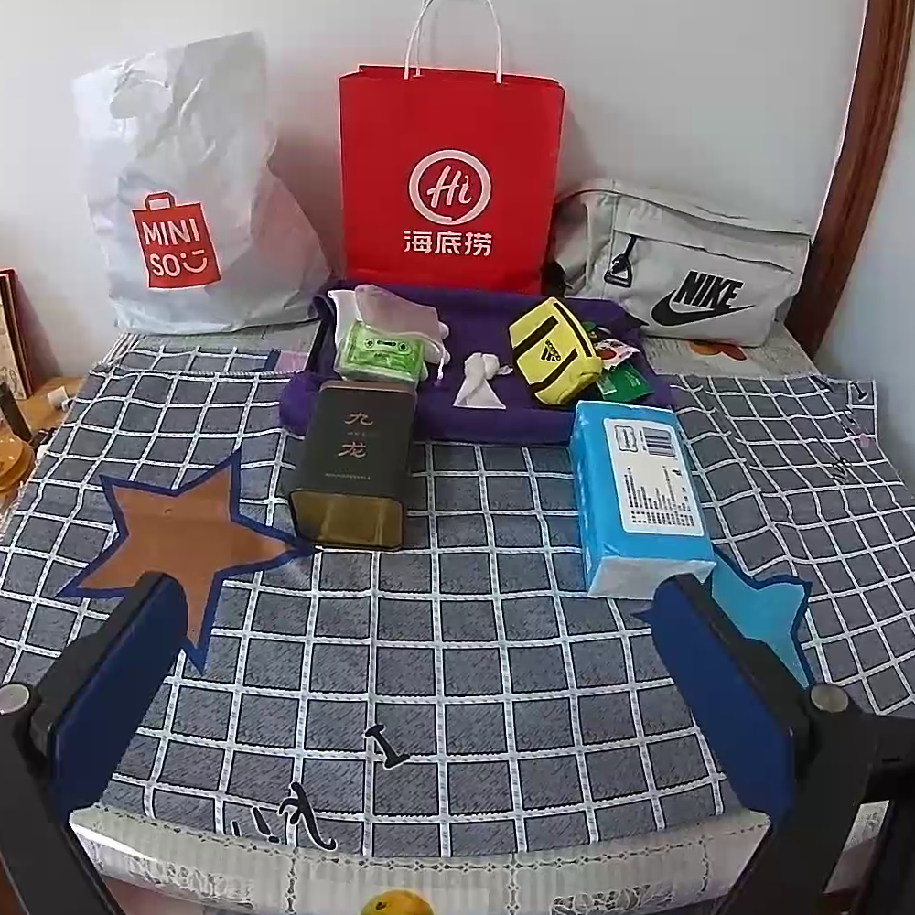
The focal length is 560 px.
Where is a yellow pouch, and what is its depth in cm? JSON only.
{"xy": [553, 350], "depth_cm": 53.7}
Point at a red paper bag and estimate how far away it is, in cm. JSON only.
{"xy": [451, 156], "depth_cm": 53.3}
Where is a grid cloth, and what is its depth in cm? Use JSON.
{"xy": [527, 697], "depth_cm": 32.4}
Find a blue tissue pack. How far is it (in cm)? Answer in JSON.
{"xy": [644, 532], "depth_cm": 35.6}
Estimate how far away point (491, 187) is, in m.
0.554
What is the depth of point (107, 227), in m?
0.513
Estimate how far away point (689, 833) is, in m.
0.247
